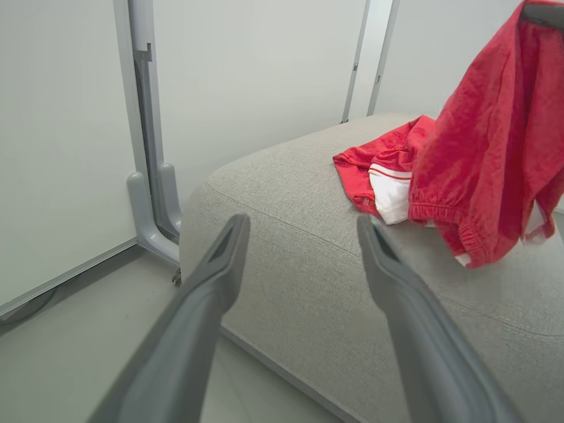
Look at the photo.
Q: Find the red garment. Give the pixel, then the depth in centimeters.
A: (500, 147), 22.0 cm
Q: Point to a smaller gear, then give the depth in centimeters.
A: No smaller gear visible.
